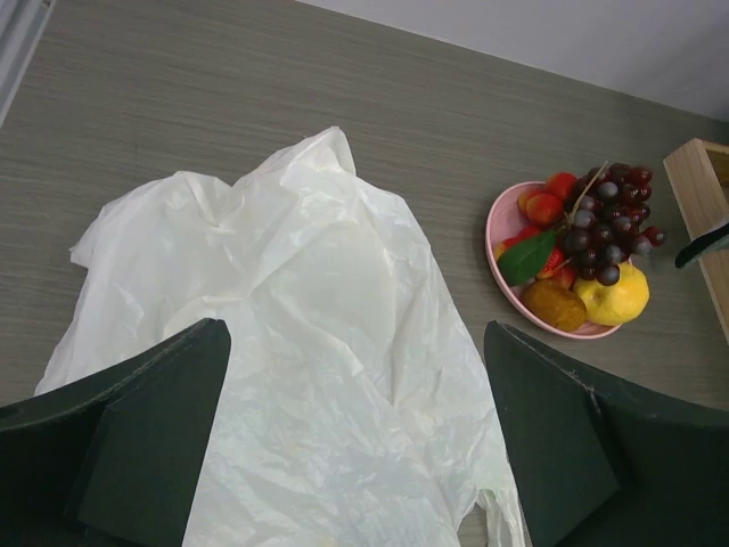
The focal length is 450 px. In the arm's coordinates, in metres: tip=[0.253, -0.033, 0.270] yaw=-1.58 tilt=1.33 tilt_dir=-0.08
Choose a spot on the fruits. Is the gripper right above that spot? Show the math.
Fruits: at (592, 244)
Going straight down, the gripper lands at: (280, 417)
Gap right in the image ~ 0.281 m
Gap up in the image ~ 0.165 m
Image right, in the arm's axes = (cos(yaw), sin(yaw)) = (cos(-1.58), sin(-1.58)) = (-0.009, -1.000)
Image up, in the arm's axes = (-sin(yaw), cos(yaw)) = (1.000, -0.009)
Move = gap right * image right + gap up * image up = 0.281 * (-0.009, -1.000) + 0.165 * (1.000, -0.009) = (0.162, -0.282) m
Target = tip + move = (0.253, -0.033) + (0.162, -0.282) = (0.415, -0.315) m
Distance to move = sqrt(0.162**2 + (-0.282)**2) = 0.325 m
Lined up (within 0.02 m)? 0.325 >= 0.02, so no
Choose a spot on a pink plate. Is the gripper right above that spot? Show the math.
Pink plate: at (498, 228)
Going straight down, the gripper lands at: (280, 417)
Gap right in the image ~ 0.237 m
Gap up in the image ~ 0.224 m
Image right, in the arm's axes = (cos(yaw), sin(yaw)) = (cos(-1.58), sin(-1.58)) = (-0.009, -1.000)
Image up, in the arm's axes = (-sin(yaw), cos(yaw)) = (1.000, -0.009)
Move = gap right * image right + gap up * image up = 0.237 * (-0.009, -1.000) + 0.224 * (1.000, -0.009) = (0.222, -0.239) m
Target = tip + move = (0.253, -0.033) + (0.222, -0.239) = (0.475, -0.272) m
Distance to move = sqrt(0.222**2 + (-0.239)**2) = 0.326 m
Lined up (within 0.02 m)? 0.326 >= 0.02, so no
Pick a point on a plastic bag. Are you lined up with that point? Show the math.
Plastic bag: at (302, 228)
Going straight down, the gripper lands at: (280, 417)
Gap right in the image ~ -0.006 m (measured parallel to the ground, though from here the point appears right of the landing spot)
Gap up in the image ~ 0.101 m
Image right, in the arm's axes = (cos(yaw), sin(yaw)) = (cos(-1.58), sin(-1.58)) = (-0.009, -1.000)
Image up, in the arm's axes = (-sin(yaw), cos(yaw)) = (1.000, -0.009)
Move = gap right * image right + gap up * image up = -0.006 * (-0.009, -1.000) + 0.101 * (1.000, -0.009) = (0.101, 0.005) m
Target = tip + move = (0.253, -0.033) + (0.101, 0.005) = (0.354, -0.028) m
Distance to move = sqrt(0.101**2 + 0.005**2) = 0.101 m
Lined up (within 0.02 m)? 0.101 >= 0.02, so no
